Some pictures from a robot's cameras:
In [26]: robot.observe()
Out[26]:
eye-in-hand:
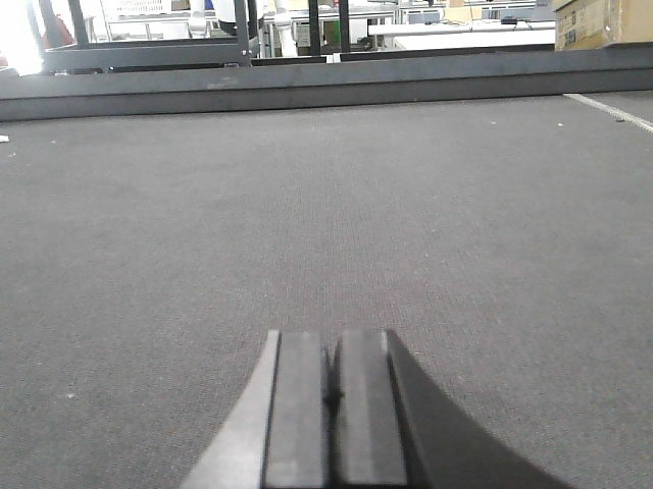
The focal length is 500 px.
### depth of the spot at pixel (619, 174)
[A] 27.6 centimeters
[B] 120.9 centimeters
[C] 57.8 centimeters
[C] 57.8 centimeters

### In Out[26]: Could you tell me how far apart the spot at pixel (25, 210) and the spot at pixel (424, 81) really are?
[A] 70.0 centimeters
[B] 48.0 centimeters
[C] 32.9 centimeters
[A] 70.0 centimeters

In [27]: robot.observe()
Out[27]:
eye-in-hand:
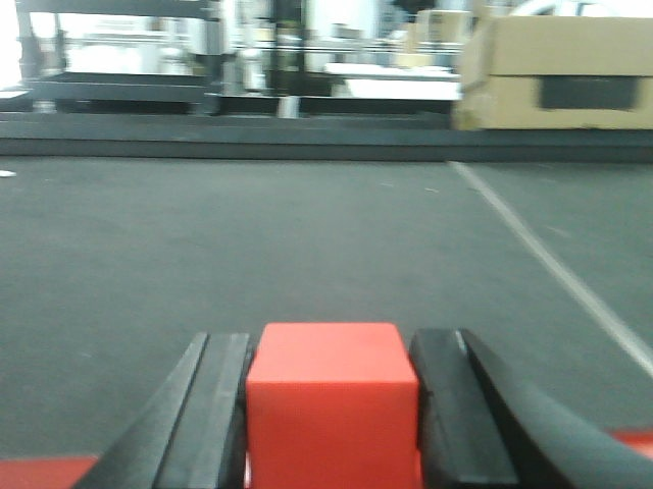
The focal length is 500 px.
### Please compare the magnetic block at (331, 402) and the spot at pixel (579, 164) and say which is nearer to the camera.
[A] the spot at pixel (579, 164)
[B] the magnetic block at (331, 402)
[B] the magnetic block at (331, 402)

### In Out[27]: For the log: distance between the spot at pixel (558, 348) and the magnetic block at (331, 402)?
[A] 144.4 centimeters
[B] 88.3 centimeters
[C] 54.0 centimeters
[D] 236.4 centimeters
[C] 54.0 centimeters

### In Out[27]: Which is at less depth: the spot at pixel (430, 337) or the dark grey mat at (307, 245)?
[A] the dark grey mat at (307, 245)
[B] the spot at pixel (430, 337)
[B] the spot at pixel (430, 337)

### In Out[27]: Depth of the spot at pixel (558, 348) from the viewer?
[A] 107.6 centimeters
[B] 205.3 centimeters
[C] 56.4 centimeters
[C] 56.4 centimeters

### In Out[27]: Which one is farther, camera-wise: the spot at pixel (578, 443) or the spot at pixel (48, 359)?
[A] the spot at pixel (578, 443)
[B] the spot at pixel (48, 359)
[B] the spot at pixel (48, 359)

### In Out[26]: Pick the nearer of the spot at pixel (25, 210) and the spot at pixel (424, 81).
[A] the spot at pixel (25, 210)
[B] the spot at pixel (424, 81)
[A] the spot at pixel (25, 210)

